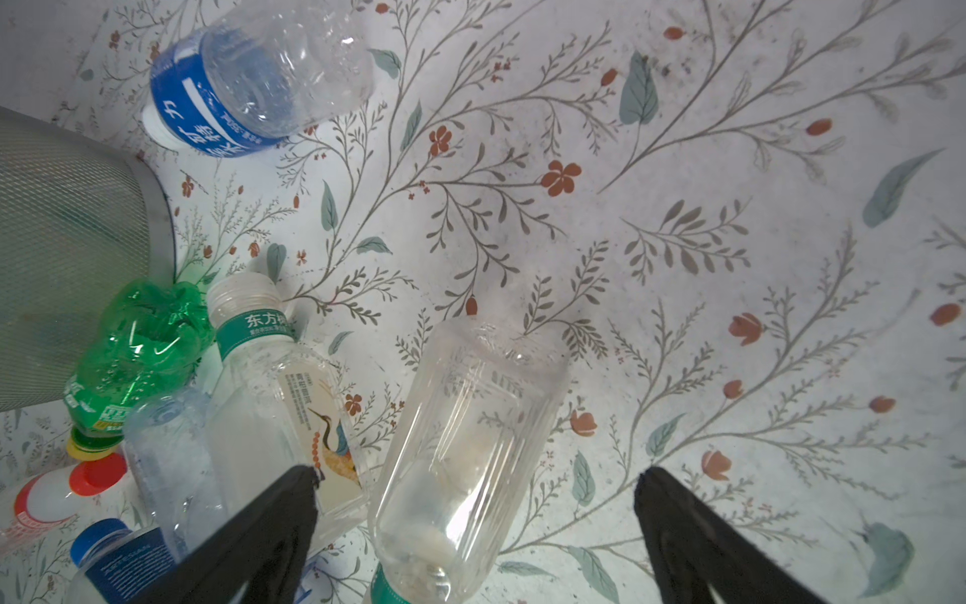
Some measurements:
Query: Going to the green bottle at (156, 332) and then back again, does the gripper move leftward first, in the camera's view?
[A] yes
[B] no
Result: [A] yes
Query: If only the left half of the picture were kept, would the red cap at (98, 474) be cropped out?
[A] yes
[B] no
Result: [B] no
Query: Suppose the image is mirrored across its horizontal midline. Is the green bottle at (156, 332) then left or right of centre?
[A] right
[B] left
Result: [B] left
